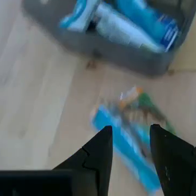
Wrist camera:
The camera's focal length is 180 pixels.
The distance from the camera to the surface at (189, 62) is 238 mm.
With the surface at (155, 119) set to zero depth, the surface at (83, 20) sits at 43 mm.
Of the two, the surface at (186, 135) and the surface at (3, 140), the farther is the surface at (3, 140).
